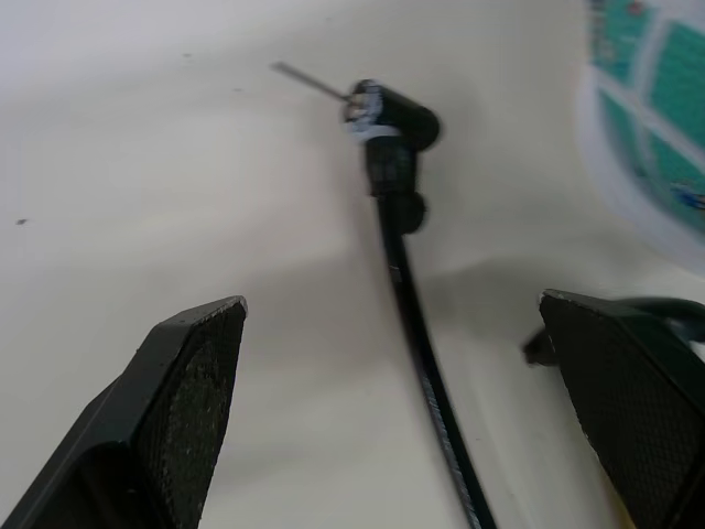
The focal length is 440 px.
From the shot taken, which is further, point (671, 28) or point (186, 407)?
point (671, 28)

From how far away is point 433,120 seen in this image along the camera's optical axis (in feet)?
0.47

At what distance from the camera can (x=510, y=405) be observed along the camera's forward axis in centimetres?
12.7

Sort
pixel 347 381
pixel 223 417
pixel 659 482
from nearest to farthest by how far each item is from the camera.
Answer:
pixel 659 482
pixel 223 417
pixel 347 381

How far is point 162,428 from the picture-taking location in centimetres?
6.0

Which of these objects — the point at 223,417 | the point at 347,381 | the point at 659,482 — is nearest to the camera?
the point at 659,482

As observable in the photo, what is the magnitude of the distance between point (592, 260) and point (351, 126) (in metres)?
0.09

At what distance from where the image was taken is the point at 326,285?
13.7 centimetres

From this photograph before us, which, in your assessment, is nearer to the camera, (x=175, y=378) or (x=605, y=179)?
(x=175, y=378)

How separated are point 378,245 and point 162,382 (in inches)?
3.57

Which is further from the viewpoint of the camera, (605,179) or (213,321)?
(605,179)

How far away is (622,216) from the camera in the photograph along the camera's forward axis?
0.15m

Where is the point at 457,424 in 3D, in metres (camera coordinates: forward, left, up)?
(0.125, -0.031, -0.047)

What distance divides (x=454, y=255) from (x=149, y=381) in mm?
103

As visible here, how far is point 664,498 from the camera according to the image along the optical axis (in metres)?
0.06

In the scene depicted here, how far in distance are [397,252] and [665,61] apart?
0.271 ft

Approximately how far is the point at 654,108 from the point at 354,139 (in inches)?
3.46

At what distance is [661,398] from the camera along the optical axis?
62 mm

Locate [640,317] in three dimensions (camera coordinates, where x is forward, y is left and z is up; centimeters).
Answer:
(7.3, -4.9, -0.9)

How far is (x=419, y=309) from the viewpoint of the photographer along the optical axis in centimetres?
13.4

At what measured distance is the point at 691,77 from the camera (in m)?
0.10

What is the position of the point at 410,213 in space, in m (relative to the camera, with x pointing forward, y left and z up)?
(0.139, -0.019, 0.016)

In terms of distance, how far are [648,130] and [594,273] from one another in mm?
46
